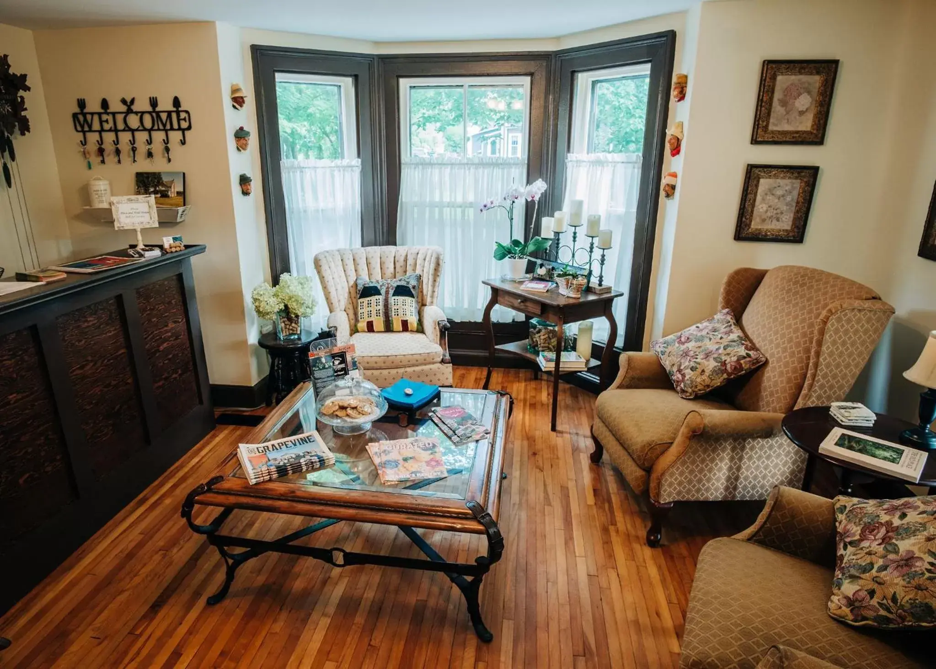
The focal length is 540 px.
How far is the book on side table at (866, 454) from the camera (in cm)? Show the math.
Edges: (825, 437), (923, 468)
Actual size: about 34.0 cm
Size in the image = sqrt((923 - 825)^2 + (468 - 437)^2) = 103 px
Distance from the camera = focal length * actual size / size in the image = 540 * 34.0 / 103 = 178.3 cm
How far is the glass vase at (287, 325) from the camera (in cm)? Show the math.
Edges: (283, 310), (283, 341)
Actual size: about 19.2 cm
Size in the image = 341 - 310 = 31 px
Distance from the camera = focal length * actual size / size in the image = 540 * 19.2 / 31 = 334.5 cm
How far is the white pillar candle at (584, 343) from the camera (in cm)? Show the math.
Edges: (588, 320), (584, 360)
Actual size: about 25.2 cm
Size in the image = sqrt((588 - 584)^2 + (360 - 320)^2) = 40 px
Distance from the camera = focal length * actual size / size in the image = 540 * 25.2 / 40 = 340.2 cm
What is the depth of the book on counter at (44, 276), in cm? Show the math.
Edges: (14, 276), (67, 276)
Actual size: about 21.0 cm
Size in the image = 67 - 14 = 53 px
Distance from the camera = focal length * actual size / size in the image = 540 * 21.0 / 53 = 214.0 cm
